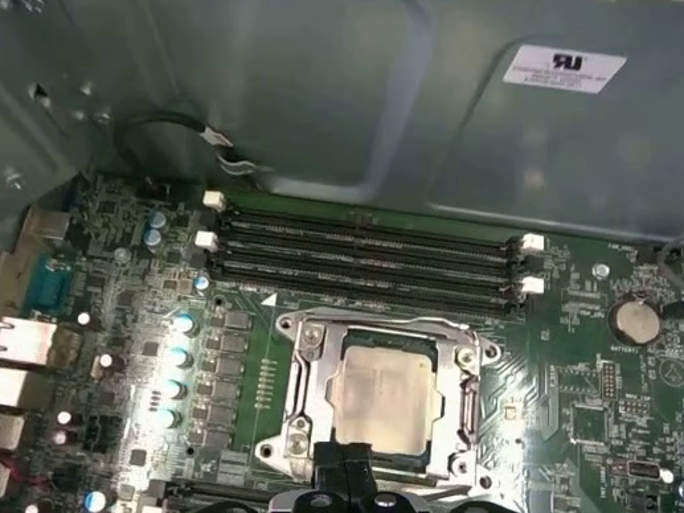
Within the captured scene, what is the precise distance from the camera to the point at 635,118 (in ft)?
0.581

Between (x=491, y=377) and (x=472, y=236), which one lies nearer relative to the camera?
(x=491, y=377)

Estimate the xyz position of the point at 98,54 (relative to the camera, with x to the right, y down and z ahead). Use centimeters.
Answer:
(-8.3, -6.9, 17.4)

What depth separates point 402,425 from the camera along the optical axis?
0.222 m

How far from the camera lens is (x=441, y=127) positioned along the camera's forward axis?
0.195 m

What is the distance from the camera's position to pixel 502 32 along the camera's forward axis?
0.148 m

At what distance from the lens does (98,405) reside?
22.0 cm

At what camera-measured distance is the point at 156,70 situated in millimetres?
181

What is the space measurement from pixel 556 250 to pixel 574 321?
0.117ft

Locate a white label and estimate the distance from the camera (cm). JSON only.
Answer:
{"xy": [562, 68], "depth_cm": 15.9}

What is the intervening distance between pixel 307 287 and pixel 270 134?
7.1 centimetres

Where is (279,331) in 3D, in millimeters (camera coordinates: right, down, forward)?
(-28, 34, 237)

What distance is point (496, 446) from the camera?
230 mm

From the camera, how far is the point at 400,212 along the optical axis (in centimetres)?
26.1

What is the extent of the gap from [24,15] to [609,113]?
0.185 m

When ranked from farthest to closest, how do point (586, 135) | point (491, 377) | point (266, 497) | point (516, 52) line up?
point (491, 377)
point (266, 497)
point (586, 135)
point (516, 52)

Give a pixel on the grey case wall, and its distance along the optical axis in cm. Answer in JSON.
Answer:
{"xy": [286, 61], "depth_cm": 17.1}

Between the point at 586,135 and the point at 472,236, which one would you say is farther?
the point at 472,236

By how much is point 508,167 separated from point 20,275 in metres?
0.209
